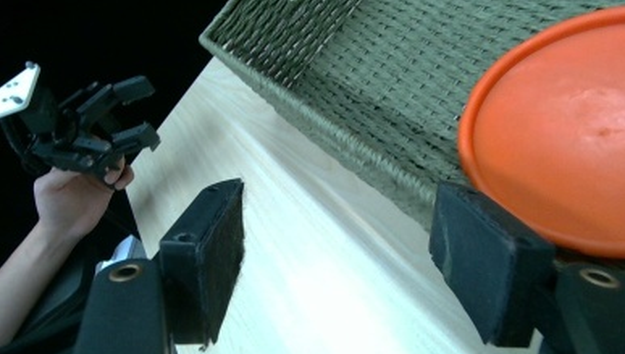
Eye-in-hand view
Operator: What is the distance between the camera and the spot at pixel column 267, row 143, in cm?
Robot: 39.7 cm
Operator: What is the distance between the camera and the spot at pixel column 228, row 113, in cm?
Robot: 47.0 cm
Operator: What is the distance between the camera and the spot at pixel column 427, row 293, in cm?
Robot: 23.3 cm
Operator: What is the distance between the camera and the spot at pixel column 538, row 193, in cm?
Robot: 20.5 cm
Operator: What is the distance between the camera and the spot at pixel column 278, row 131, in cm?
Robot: 39.2 cm
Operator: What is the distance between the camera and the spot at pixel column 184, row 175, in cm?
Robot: 47.1 cm
